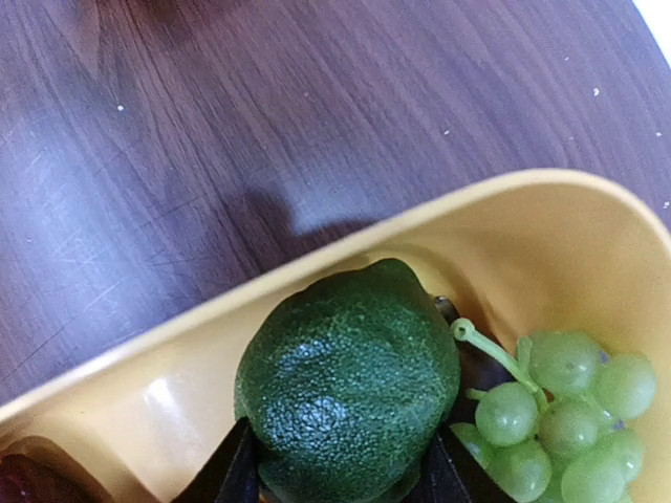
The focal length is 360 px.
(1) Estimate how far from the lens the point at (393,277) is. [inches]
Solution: 3.8in
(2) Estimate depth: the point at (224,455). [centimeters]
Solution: 6.4cm
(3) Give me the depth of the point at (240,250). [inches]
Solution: 6.0in
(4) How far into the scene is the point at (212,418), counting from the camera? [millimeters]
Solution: 145mm
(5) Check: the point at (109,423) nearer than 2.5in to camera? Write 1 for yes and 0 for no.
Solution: 0
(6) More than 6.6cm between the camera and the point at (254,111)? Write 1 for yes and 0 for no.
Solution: 1
